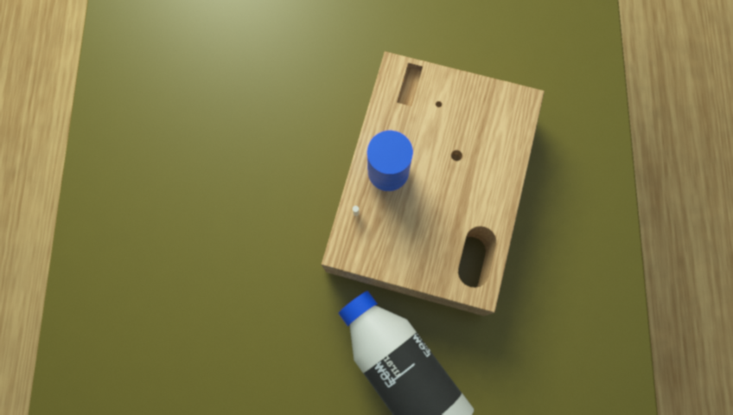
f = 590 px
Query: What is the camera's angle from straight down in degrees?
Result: Roughly 14 deg.
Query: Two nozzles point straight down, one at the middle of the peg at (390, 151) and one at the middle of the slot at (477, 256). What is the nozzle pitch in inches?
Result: Roughly 3.9 inches.
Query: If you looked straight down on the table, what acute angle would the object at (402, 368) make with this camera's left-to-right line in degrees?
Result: Roughly 53 deg.
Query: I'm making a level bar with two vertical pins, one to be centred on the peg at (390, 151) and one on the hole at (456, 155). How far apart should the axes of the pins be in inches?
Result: Roughly 2.3 inches.
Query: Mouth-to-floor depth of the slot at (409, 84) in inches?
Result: Roughly 0.4 inches.
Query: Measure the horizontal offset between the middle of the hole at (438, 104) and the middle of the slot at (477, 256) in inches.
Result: Roughly 5.2 inches.
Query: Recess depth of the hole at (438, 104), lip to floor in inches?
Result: Roughly 0.3 inches.
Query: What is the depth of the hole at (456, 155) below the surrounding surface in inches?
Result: Roughly 0.4 inches.
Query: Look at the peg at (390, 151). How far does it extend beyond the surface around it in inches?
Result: Roughly 1.9 inches.
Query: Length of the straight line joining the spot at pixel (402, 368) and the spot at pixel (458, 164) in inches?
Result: Roughly 6.7 inches.
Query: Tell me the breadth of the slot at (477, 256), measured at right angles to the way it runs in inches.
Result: Roughly 1.0 inches.
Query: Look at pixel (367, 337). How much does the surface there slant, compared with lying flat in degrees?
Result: Roughly 35 deg.
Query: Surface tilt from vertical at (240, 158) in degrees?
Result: Roughly 90 deg.
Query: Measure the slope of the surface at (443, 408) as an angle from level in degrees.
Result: Roughly 16 deg.
